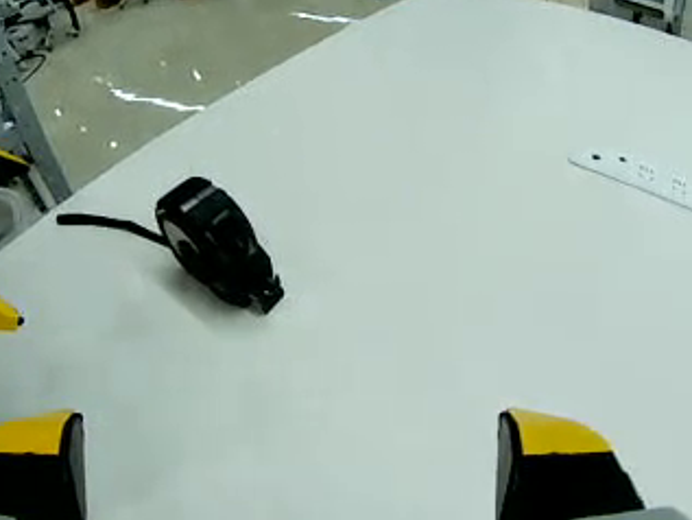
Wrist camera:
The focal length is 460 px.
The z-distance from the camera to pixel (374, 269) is 369mm.
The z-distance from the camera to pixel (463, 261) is 367mm.
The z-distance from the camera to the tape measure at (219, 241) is 316mm.
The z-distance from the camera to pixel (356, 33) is 735mm.
